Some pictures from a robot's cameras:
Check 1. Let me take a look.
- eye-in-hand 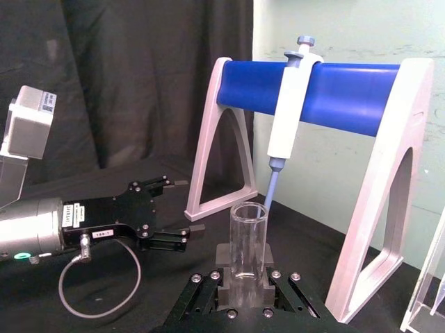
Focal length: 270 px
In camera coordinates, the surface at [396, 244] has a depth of 36.0 cm.
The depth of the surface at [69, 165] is 65.9 cm.
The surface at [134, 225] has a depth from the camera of 29.9 cm.
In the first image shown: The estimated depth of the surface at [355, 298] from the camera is 32.6 cm.
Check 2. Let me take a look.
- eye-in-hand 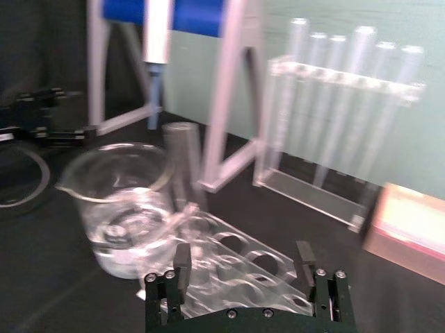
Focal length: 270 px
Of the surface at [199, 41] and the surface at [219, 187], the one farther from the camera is the surface at [199, 41].
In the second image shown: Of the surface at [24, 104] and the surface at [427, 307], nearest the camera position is the surface at [427, 307].
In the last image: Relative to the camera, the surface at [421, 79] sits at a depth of 58.5 cm.
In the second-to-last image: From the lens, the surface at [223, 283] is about 13.9 cm away.
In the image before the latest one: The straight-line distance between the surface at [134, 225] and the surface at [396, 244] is 33.4 cm.
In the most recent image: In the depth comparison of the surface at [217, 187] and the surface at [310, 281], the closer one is the surface at [310, 281].
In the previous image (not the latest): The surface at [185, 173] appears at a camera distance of 68.9 cm.
